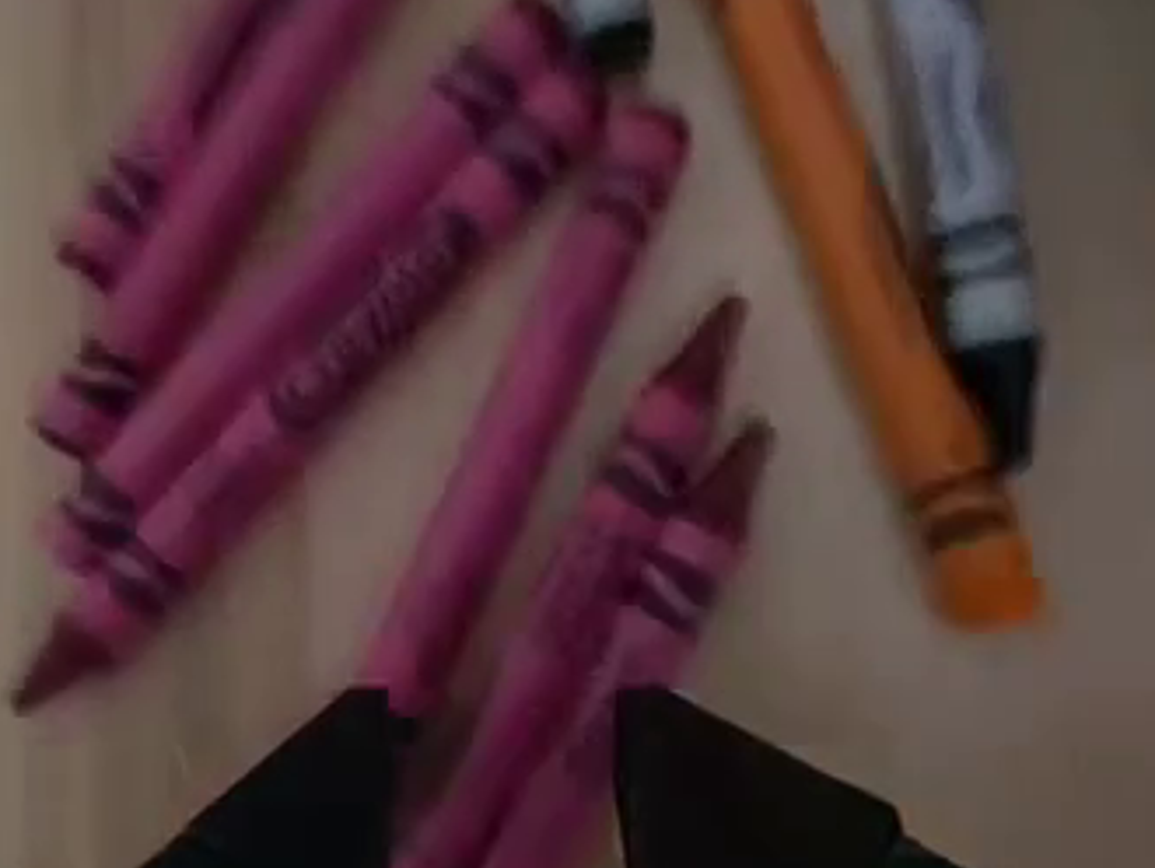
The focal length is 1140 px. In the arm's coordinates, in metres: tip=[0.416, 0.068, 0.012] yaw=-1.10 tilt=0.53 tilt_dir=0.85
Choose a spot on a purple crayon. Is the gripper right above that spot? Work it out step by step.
Purple crayon: at (530, 722)
Where the gripper would land: (534, 741)
Error right in the image ≈ 0.000 m
Error up in the image ≈ 0.002 m
Image right, in the arm's axes = (cos(yaw), sin(yaw)) = (cos(-1.10), sin(-1.10)) = (0.454, -0.891)
Image up, in the arm's axes = (-sin(yaw), cos(yaw)) = (0.891, 0.454)
Move = error right × image right + error up × image up = 0.000 × (0.454, -0.891) + 0.002 × (0.891, 0.454) = (0.002, 0.001) m
New position = tip + move = (0.416, 0.068) + (0.002, 0.001) = (0.418, 0.069) m
Distance to move = √(0.002² + 0.001²) = 0.002 m
Lined up (within 0.02 m)? 0.002 < 0.02, so yes
